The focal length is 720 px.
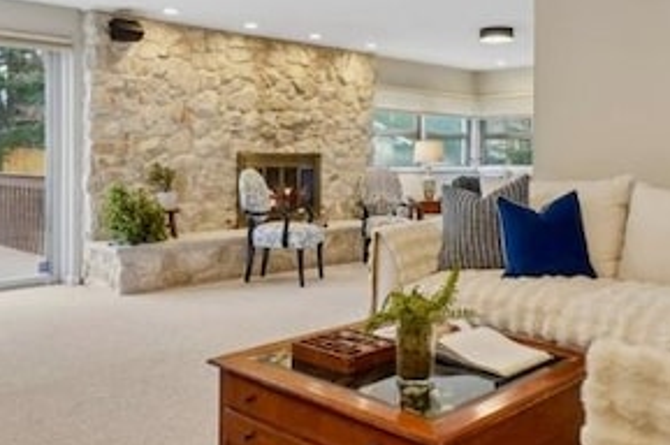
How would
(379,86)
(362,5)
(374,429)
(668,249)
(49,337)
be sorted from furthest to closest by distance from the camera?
(379,86) → (362,5) → (49,337) → (668,249) → (374,429)

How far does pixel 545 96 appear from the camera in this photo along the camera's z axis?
12.5 ft

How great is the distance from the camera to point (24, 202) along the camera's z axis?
19.3 ft

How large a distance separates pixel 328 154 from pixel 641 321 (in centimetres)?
501

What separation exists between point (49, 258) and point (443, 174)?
461 centimetres

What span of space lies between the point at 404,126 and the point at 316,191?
2079mm

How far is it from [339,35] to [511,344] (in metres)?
4.82

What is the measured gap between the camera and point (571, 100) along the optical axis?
147 inches

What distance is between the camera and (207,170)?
20.8 ft

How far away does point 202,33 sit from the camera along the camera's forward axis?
20.4 ft

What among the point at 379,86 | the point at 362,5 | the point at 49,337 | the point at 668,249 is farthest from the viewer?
the point at 379,86

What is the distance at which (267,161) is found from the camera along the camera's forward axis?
22.1 feet

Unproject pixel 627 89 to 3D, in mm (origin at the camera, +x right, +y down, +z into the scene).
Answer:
(1490, -681, 3495)

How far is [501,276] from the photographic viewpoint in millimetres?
3136

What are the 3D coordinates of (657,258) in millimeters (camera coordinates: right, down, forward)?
(1386, 149, 3006)

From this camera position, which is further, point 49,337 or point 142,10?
point 142,10

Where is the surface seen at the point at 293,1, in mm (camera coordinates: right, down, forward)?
(-298, -1631, 5147)

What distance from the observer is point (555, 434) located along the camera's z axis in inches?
82.7

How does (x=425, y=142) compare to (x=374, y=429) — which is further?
(x=425, y=142)

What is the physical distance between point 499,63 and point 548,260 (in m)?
5.75

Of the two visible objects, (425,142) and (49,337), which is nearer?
(49,337)

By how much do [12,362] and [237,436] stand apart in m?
2.06

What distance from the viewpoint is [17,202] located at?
585 centimetres
